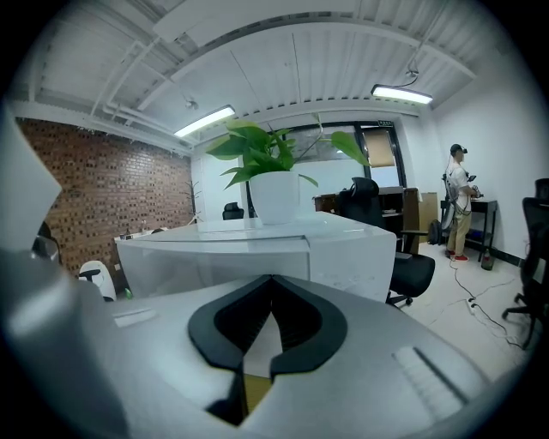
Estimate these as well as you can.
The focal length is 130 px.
Input: What's the z-distance of the spot at (x=372, y=176) from the camera in m?
Output: about 2.22 metres
Input: At what distance from the camera does the spot at (x=345, y=283) appear in m?
Output: about 0.10 metres
Input: How far off is the spot at (x=343, y=155) from whoever took this picture in m?
Output: about 2.34 metres
